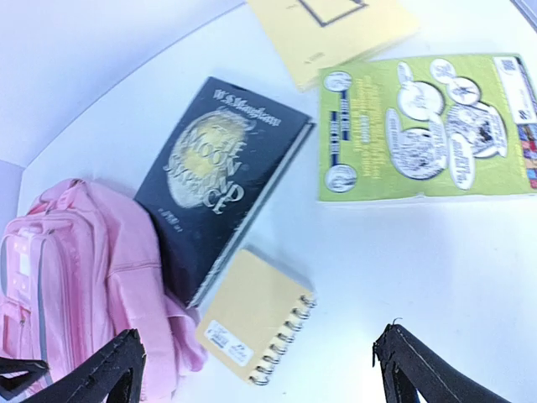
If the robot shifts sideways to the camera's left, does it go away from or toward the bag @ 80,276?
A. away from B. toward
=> B
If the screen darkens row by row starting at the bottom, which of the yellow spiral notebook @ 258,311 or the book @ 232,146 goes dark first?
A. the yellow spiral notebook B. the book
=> A
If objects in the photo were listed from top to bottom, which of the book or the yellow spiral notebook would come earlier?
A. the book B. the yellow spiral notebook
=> A
